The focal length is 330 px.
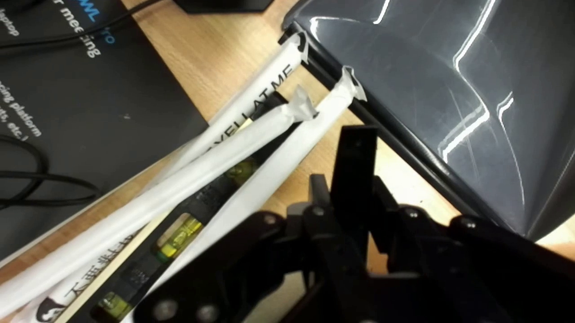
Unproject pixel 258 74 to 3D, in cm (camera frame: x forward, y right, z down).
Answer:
(20.1, -1.8, -5.3)

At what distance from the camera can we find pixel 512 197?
239 mm

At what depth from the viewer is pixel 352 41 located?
0.21 meters

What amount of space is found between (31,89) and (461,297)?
8.31 inches

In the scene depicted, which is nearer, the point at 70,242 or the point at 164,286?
the point at 164,286

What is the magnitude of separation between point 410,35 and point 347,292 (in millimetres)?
194

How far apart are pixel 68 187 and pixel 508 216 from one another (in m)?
0.29

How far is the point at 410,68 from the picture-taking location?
220 millimetres

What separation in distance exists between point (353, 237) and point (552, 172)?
18.9 cm

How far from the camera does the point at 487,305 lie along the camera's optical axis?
0.07 m

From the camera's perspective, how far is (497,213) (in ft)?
0.79

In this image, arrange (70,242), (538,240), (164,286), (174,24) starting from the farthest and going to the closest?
(538,240)
(174,24)
(70,242)
(164,286)

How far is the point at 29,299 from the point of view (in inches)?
7.00

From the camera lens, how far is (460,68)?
225 mm

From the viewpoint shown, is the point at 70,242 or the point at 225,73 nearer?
the point at 70,242

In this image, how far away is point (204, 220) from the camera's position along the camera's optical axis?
191 millimetres

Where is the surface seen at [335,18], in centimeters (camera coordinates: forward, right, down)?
(21.0, 3.0, -9.2)
